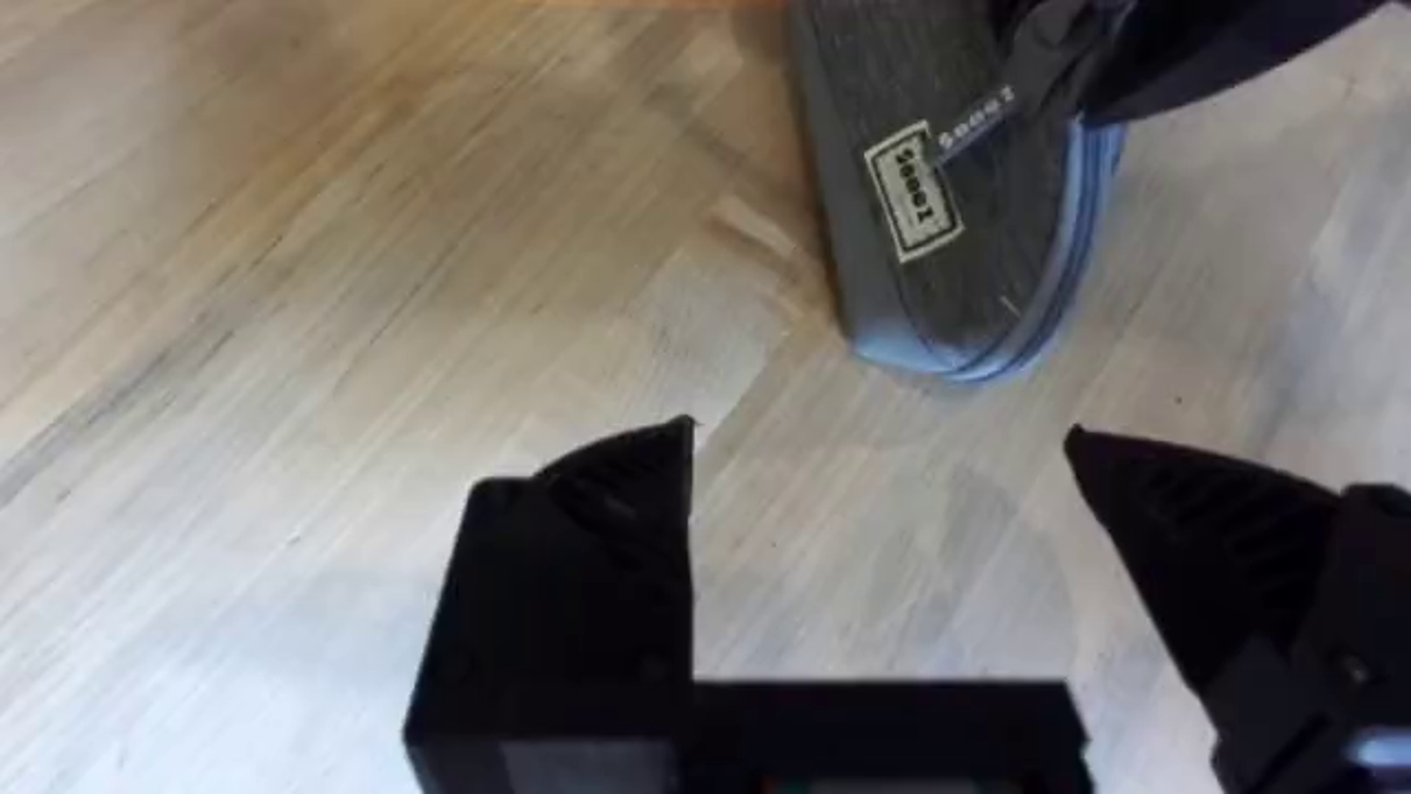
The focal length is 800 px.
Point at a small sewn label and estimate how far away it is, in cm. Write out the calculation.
Position in the image: (913, 195)
Endpoints: (894, 135), (933, 250)
Size in pixels = sqrt((933 - 894)**2 + (250 - 135)**2) = 121 px
Physical size ~ 3.8 cm
Distance from the camera = focal length * physical size / size in pixels = 800 * 3.8 / 121 = 25.1 cm
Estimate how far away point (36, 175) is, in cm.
22.8
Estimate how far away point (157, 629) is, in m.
0.202
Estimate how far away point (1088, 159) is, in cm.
19.3
